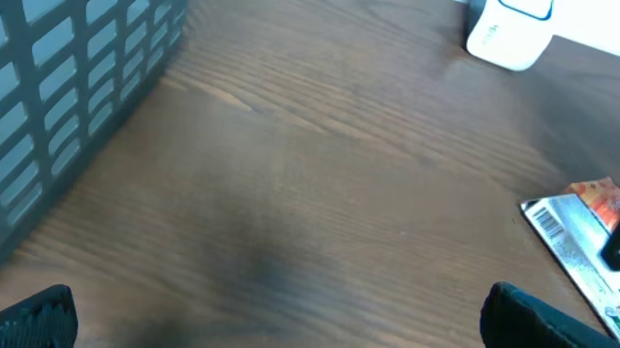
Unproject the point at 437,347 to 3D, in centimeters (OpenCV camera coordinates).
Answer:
(8.8, 12.1, 29.9)

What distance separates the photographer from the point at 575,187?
0.397m

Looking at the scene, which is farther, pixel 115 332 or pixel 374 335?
pixel 374 335

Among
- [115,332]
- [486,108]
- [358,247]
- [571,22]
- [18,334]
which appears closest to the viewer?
[18,334]

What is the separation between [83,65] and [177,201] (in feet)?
0.406

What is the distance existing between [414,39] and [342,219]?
11.43 inches

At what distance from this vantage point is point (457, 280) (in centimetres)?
33.6

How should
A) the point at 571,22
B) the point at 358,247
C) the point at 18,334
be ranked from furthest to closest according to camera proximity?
1. the point at 571,22
2. the point at 358,247
3. the point at 18,334

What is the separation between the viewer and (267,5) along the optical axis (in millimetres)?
468

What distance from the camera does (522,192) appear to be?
416mm

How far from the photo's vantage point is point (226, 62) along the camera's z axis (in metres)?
0.395

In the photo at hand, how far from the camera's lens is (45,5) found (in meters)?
0.156

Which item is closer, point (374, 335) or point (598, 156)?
point (374, 335)

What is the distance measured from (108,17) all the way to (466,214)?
0.320 metres

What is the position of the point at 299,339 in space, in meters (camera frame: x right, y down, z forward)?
(-0.008, 0.107, 0.273)

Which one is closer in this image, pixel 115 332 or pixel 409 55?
pixel 115 332

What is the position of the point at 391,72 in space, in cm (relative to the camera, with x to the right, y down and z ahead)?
(8.9, -11.3, 46.4)

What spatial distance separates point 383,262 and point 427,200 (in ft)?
0.266

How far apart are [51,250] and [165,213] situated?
7.5 centimetres

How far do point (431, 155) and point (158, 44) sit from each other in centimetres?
26.5

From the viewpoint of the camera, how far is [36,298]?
8.1 centimetres

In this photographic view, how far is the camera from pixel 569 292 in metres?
0.362

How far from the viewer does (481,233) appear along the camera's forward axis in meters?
0.371
